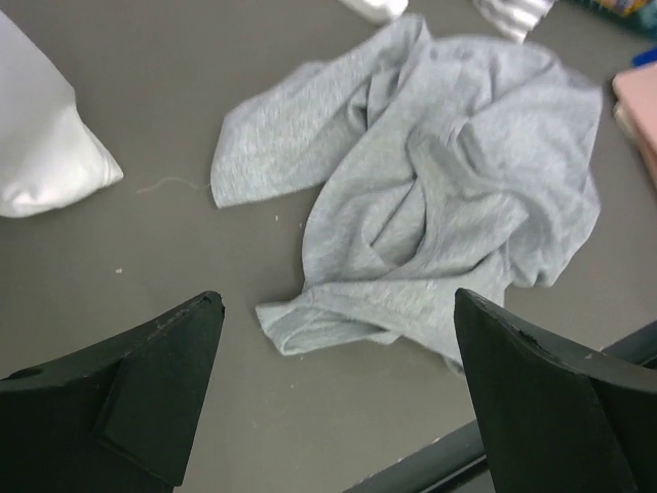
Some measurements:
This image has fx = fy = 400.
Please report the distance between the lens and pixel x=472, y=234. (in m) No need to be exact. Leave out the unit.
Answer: 0.34
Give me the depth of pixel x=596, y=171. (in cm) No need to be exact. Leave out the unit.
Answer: 42
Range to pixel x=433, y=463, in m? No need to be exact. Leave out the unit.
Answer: 0.34
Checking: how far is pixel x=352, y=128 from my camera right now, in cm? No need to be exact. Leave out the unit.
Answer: 35
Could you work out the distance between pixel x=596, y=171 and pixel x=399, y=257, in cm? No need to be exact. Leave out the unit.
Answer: 25
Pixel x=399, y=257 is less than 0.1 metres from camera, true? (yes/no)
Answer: No
